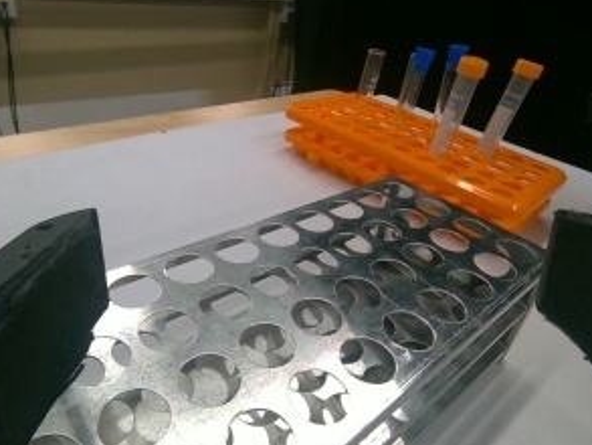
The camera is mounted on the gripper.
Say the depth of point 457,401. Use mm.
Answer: About 229 mm.
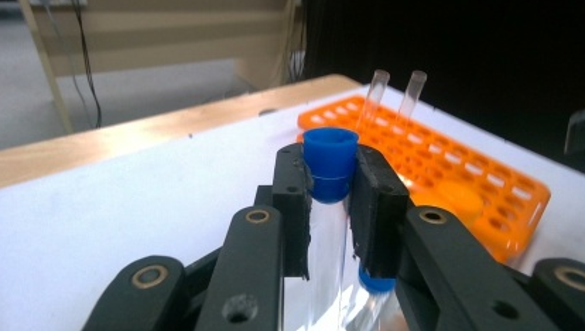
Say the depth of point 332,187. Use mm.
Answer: About 100 mm.
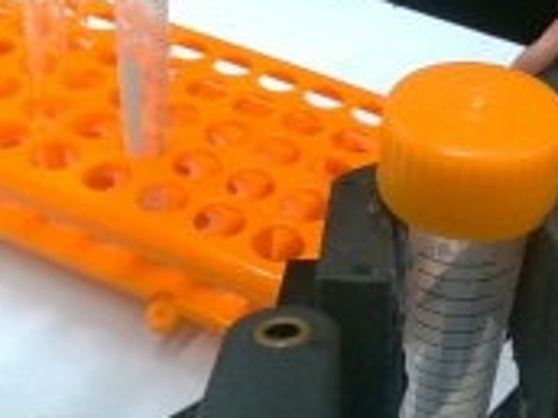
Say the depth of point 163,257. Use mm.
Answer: About 244 mm.
